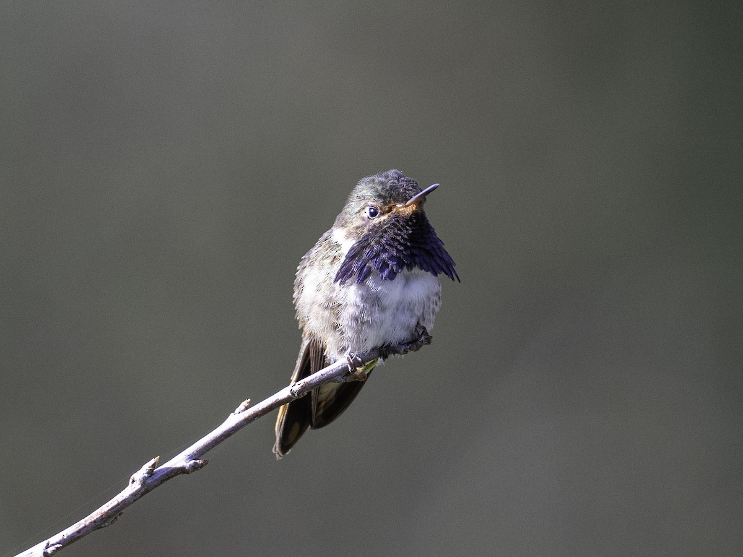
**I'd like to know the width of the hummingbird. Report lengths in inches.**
1.2 inches

